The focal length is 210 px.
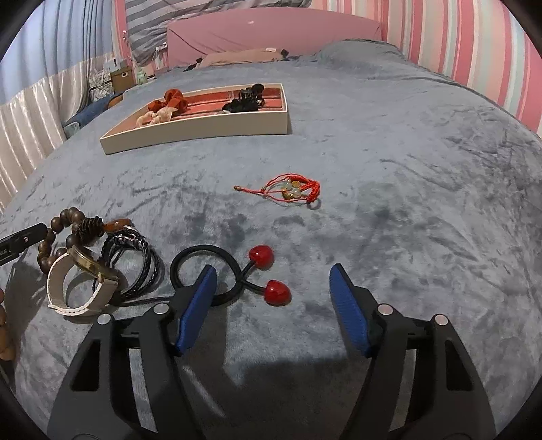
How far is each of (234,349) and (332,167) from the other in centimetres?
19.3

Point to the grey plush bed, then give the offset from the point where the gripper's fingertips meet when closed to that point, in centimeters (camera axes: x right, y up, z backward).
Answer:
[390, 142], offset (17.3, 14.3, -12.8)

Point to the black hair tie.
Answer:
(203, 264)

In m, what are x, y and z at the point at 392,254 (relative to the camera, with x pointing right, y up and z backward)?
(0.094, -0.030, -0.141)

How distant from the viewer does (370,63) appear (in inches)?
26.29

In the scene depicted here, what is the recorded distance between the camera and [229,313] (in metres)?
0.116

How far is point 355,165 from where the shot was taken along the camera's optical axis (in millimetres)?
218

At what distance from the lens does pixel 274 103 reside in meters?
0.392

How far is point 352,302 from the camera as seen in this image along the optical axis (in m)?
0.081

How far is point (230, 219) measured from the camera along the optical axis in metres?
0.168

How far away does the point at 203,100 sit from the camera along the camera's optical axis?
43.7 cm

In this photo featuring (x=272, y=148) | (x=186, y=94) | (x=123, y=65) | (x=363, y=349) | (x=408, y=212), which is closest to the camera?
(x=363, y=349)

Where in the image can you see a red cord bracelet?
(291,191)

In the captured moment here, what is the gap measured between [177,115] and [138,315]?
39.5 centimetres

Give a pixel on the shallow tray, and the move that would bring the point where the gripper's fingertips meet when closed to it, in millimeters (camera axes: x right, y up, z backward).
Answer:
[203,130], offset (-95, 156, -138)

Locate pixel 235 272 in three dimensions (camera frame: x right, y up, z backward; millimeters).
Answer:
(-24, -38, -134)

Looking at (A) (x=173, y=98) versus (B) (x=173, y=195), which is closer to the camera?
(B) (x=173, y=195)

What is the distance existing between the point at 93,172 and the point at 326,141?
0.364 metres

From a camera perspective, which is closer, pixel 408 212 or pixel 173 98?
pixel 408 212

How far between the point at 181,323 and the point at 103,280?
0.085 meters

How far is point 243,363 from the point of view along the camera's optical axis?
93 mm
